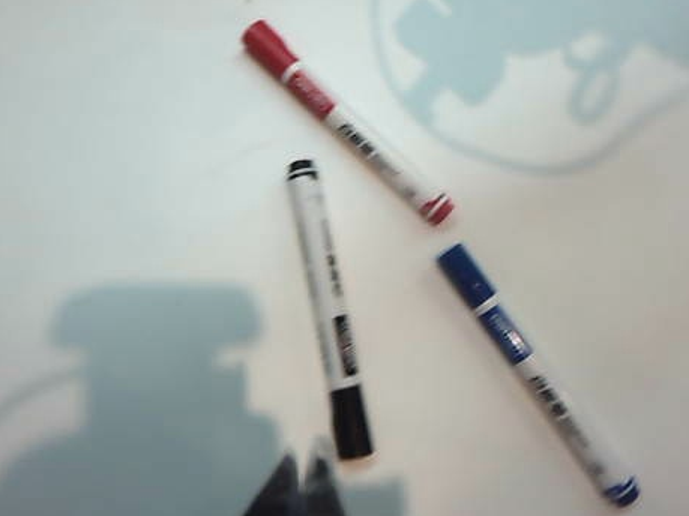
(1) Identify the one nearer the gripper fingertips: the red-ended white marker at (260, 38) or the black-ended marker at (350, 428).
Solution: the black-ended marker
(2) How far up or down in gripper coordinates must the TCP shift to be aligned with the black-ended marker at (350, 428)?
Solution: 15.7 cm down
